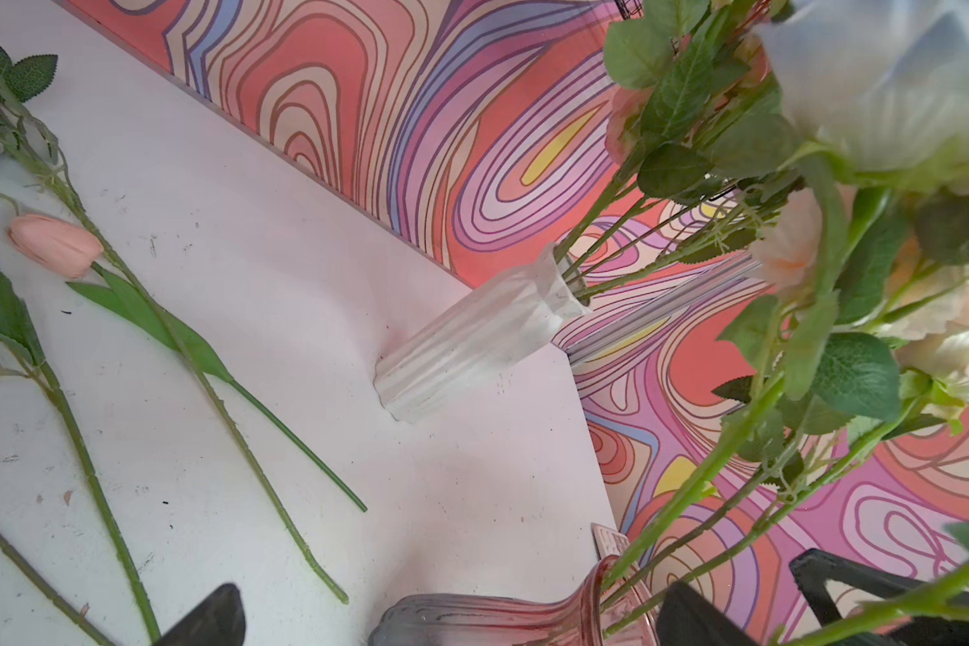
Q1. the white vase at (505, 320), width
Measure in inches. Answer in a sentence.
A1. The white vase at (505, 320) measures 3.0 in across.

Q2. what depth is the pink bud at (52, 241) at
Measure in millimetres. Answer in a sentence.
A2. The range from the camera to the pink bud at (52, 241) is 282 mm.

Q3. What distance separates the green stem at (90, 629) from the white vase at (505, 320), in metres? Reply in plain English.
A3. Straight-line distance, the green stem at (90, 629) to the white vase at (505, 320): 0.341 m.

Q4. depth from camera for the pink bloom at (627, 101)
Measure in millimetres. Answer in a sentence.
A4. Along the camera's viewing axis, the pink bloom at (627, 101) is 313 mm out.

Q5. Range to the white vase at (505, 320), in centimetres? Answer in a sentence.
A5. The range from the camera to the white vase at (505, 320) is 38.5 cm.

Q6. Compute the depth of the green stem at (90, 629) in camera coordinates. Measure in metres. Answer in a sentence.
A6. Seen from the camera, the green stem at (90, 629) lies at a depth of 0.240 m.

